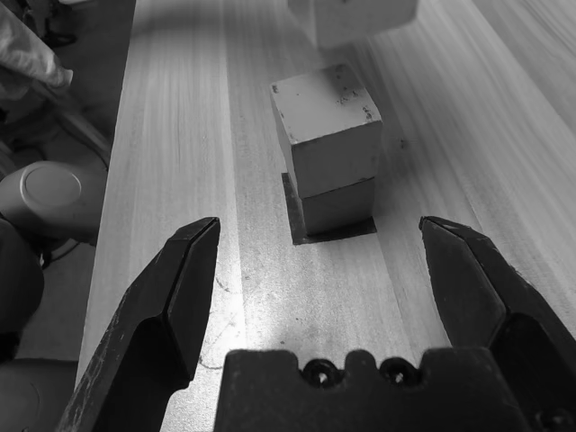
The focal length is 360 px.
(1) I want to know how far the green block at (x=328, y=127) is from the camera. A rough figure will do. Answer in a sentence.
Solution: The picture puts the green block at (x=328, y=127) at a depth of 15 cm.
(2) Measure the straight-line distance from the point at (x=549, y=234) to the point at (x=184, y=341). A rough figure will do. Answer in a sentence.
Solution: Measured point to point, the point at (x=549, y=234) and the point at (x=184, y=341) are 20 cm apart.
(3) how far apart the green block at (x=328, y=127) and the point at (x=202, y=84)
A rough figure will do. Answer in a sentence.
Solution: The segment joining the green block at (x=328, y=127) and the point at (x=202, y=84) has a length of 18 cm.
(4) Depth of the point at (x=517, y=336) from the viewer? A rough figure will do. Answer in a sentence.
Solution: The point at (x=517, y=336) has a depth from the camera of 7 cm.
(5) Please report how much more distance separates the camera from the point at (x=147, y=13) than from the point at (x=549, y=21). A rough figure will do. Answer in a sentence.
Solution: The point at (x=147, y=13) is farther from the camera than the point at (x=549, y=21) by 7 cm.
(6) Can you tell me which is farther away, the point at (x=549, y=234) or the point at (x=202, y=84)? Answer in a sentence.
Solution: Given the point at (x=549, y=234) and the point at (x=202, y=84), the farther one from the lens is the point at (x=202, y=84).
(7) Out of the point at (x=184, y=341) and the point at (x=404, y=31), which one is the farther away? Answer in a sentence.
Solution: From the camera's viewpoint, the farther of the point at (x=184, y=341) and the point at (x=404, y=31) is the point at (x=404, y=31).
